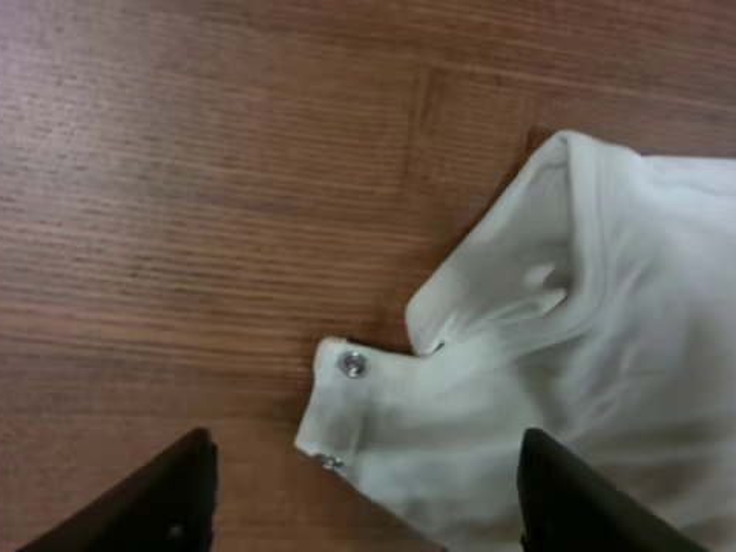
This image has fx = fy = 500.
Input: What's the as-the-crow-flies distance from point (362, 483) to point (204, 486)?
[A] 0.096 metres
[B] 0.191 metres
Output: [A]
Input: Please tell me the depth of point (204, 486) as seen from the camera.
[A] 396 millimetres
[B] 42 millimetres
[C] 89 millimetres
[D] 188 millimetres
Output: [C]
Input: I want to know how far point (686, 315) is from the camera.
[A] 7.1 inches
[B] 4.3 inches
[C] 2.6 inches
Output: [A]
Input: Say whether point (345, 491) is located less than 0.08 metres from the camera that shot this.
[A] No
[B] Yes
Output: [A]
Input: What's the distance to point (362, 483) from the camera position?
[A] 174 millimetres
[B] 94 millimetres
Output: [A]
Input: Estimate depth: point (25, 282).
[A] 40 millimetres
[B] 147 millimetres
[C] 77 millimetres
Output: [B]
